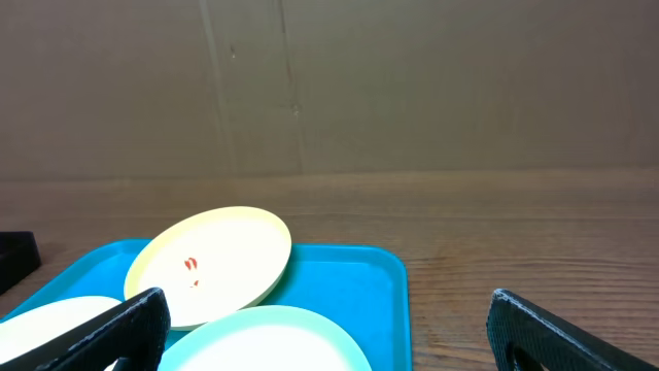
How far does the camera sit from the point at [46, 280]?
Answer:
approx. 0.425 m
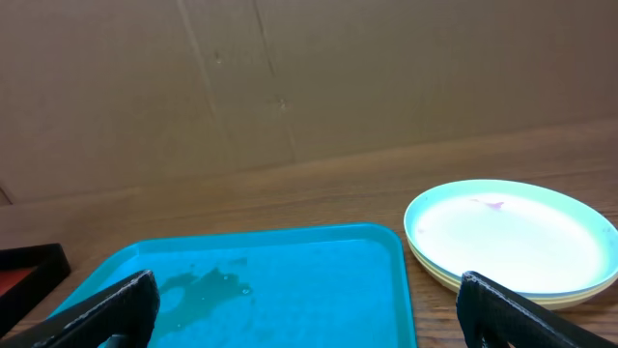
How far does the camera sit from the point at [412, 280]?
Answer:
approx. 0.317 m
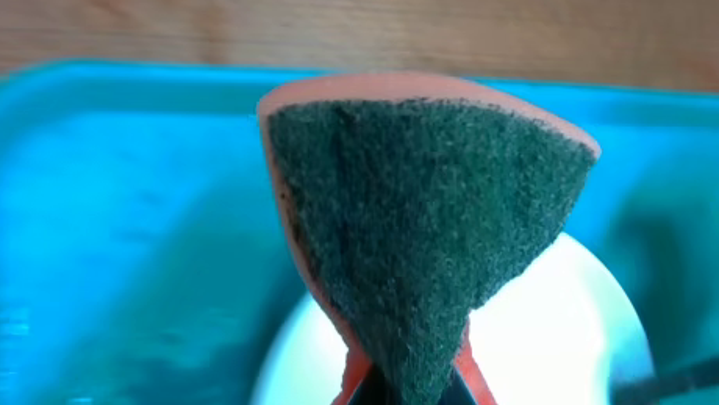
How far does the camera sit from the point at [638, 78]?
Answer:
approx. 0.270 m
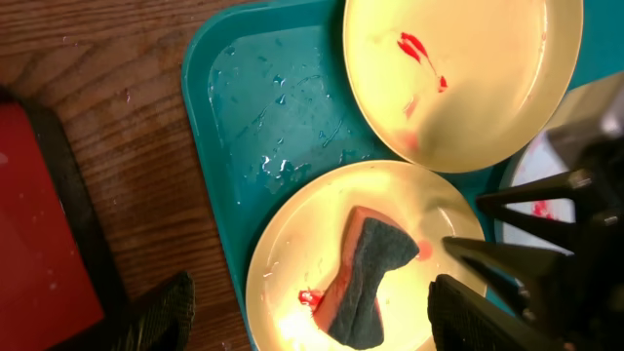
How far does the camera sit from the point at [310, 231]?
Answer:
approx. 0.234 m
